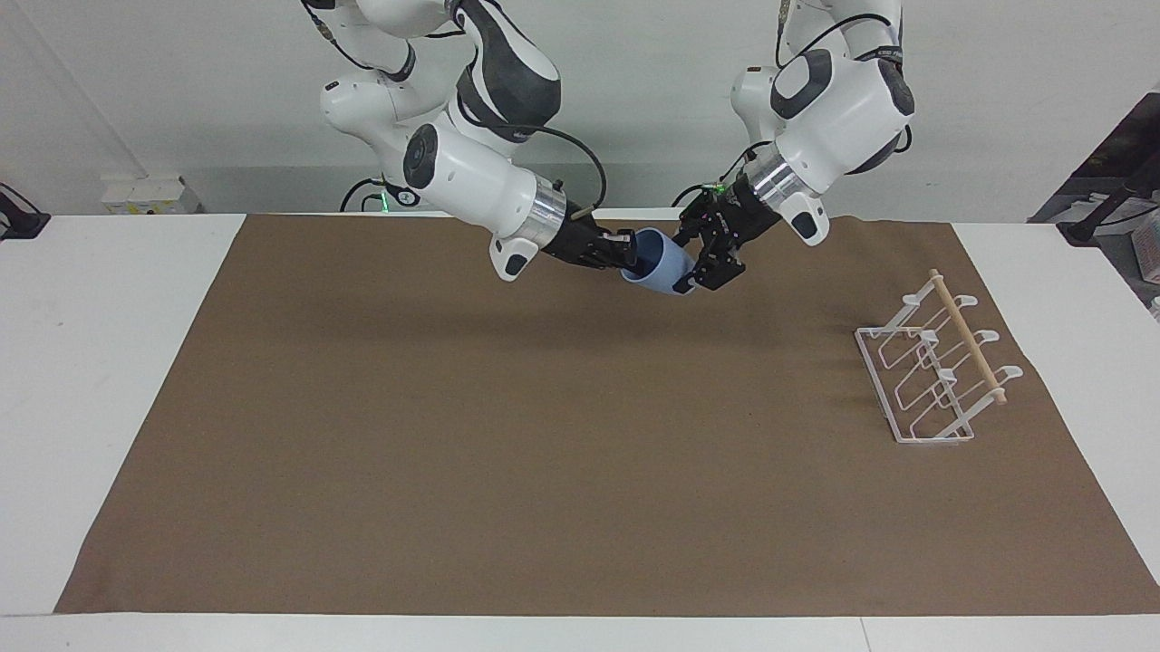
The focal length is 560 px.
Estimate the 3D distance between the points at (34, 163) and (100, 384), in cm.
139.7
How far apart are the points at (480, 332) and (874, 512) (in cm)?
73.1
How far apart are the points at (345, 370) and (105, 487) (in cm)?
38.6
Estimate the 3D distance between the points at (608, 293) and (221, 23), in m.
1.302
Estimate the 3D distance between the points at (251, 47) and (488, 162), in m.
1.379
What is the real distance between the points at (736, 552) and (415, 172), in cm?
69.2
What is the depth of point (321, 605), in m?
0.782
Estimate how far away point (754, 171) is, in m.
0.666
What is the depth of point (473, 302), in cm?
110.2
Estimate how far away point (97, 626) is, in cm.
76.1
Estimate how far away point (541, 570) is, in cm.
81.6
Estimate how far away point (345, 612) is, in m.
0.777
